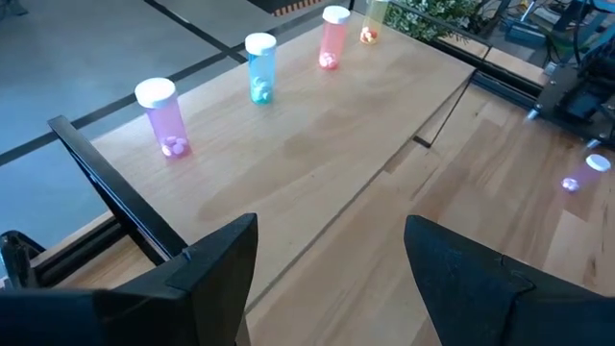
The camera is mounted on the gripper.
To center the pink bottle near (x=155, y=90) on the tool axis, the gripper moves 11.8cm to the left and 3.7cm up.
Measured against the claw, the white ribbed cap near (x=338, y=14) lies right.
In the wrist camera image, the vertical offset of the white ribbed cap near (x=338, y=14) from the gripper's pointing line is 10.2cm up.
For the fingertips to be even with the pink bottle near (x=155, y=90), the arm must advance 12.5cm.
